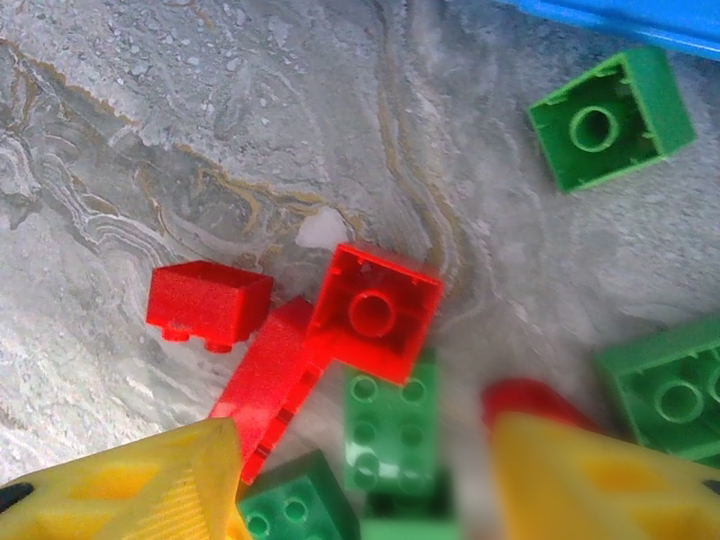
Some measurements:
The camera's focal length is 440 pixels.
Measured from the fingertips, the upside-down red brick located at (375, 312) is 0.04 meters away.
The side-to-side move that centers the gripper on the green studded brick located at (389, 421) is 0.01 meters to the right.
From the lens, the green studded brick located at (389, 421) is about 0.15 meters away.
